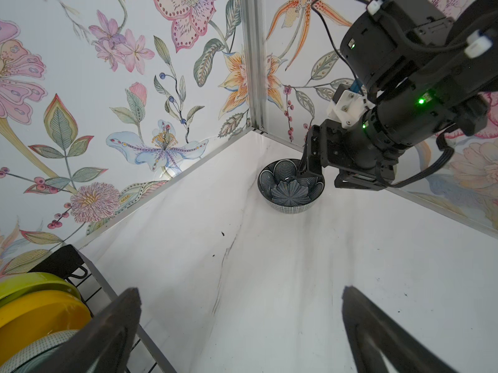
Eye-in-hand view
If the robot picked up the dark blue patterned bowl near (291, 195), would it need to carry it left or right to reach the lime green bowl near (23, 284)? left
From the camera's point of view, does the lime green bowl near (23, 284) need to move closer or farther to get to the dark blue patterned bowl near (291, 195)? farther
Say whether the lime green bowl near (23, 284) appears up or down from the dark blue patterned bowl near (291, 195) in the image. down
